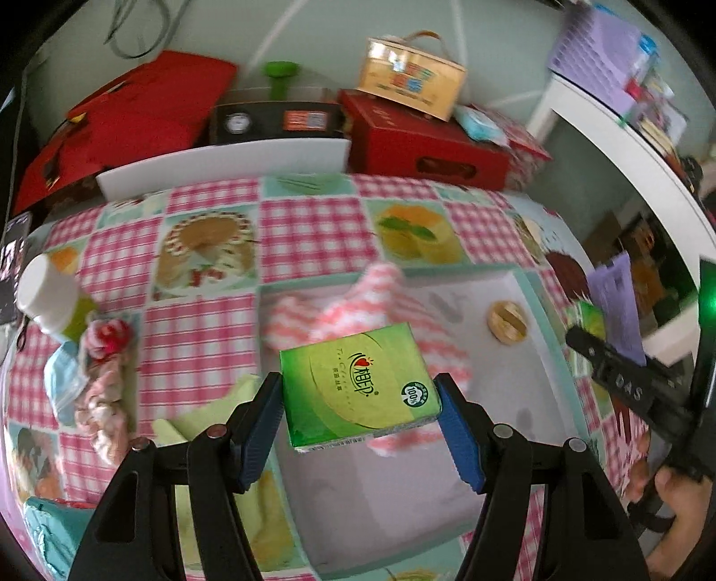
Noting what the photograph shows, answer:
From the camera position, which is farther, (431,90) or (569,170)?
(569,170)

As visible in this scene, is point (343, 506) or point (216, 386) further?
point (216, 386)

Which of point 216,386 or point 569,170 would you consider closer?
point 216,386

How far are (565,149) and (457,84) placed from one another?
703mm

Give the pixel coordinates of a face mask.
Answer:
(62, 380)

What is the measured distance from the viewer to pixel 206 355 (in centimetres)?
20.5

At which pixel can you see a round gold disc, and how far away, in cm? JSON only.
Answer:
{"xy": [508, 322], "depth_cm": 25.6}

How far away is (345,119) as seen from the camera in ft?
1.12

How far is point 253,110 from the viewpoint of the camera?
279 mm

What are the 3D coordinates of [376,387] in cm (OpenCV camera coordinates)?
(0.8, 3.1, 10.4)

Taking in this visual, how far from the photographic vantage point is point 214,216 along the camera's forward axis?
0.27m

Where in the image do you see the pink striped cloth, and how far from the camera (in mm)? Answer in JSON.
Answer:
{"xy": [358, 308], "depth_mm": 182}

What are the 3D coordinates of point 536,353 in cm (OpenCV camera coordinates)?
(20.8, 5.3, 26.6)

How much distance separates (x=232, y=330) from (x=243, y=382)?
4.8 centimetres

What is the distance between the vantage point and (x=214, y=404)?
187mm

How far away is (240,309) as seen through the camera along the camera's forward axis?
0.23m

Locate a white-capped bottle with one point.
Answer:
[51,299]

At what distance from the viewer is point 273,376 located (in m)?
0.11

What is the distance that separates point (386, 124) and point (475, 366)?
40.5 cm

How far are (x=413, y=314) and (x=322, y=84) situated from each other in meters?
0.61

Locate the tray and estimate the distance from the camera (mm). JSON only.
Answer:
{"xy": [514, 281], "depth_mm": 296}

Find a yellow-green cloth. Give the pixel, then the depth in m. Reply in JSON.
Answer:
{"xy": [201, 415], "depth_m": 0.179}

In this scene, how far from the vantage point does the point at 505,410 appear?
0.23 meters
